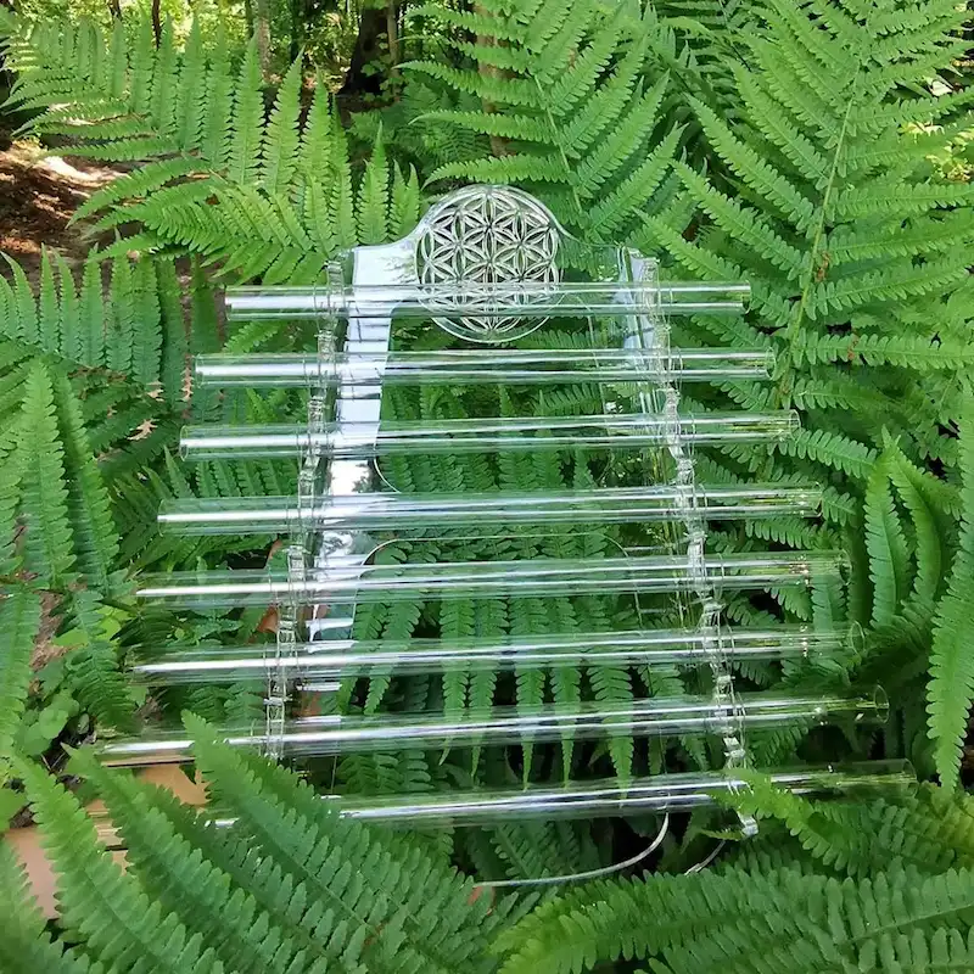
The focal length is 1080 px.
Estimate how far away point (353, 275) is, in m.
0.682
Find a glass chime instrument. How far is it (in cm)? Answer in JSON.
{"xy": [503, 521], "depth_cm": 65.5}
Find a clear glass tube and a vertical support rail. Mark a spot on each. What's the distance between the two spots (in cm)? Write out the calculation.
Clear glass tube: at (600, 798), depth ≈ 60.6 cm
Vertical support rail: at (687, 514), depth ≈ 65.4 cm
Offset in the image plane ≈ 16.8 cm
Depth offset = 65.4 − 60.6 = 4.8 cm
Distance = √(offset in the image plane² + depth offset²) = √(16.8² + 4.8²) = 17.5 cm
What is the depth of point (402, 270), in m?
0.681
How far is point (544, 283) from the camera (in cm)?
69.4
